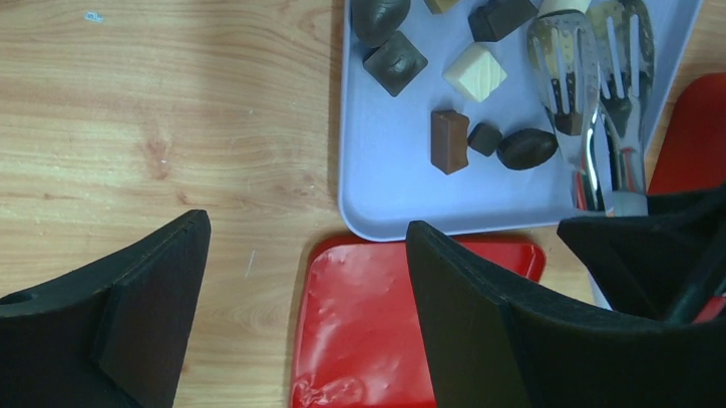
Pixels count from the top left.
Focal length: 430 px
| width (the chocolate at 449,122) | 2.1 centimeters |
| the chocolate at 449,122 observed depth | 25.4 centimeters |
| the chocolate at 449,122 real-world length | 3.8 centimeters |
